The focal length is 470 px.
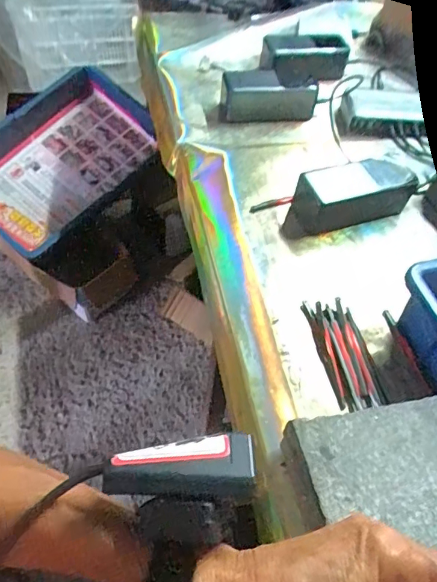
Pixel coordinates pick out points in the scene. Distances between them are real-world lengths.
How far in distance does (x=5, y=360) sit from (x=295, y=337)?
2.454 ft

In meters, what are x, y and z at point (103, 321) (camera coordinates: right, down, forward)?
(-0.257, 0.069, 1.044)

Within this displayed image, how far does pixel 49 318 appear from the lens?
3.403 ft

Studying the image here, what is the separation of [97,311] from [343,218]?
662mm

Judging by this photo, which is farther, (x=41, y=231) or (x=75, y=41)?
(x=75, y=41)

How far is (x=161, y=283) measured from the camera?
1055mm

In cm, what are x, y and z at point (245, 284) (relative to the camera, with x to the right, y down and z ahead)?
(2.8, -0.6, 47.5)

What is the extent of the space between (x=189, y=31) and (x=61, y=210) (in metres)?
0.444

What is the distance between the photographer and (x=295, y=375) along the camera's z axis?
41.9cm

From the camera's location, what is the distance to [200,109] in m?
0.636

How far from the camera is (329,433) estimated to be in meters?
0.336

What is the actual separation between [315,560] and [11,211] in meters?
0.970

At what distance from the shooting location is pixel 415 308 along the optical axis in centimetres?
41.9

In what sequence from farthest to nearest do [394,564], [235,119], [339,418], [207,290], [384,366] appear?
1. [235,119]
2. [207,290]
3. [384,366]
4. [339,418]
5. [394,564]

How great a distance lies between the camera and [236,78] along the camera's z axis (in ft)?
2.088

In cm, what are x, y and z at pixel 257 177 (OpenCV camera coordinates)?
(4.6, -13.6, 55.8)

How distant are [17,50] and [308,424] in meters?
1.347

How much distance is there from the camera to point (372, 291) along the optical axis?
18.95 inches

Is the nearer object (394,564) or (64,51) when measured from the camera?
(394,564)

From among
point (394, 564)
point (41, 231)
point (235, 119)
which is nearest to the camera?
point (394, 564)

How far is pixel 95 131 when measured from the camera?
1.058m

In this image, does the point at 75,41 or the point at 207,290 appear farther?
the point at 75,41

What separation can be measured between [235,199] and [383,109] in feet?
0.909
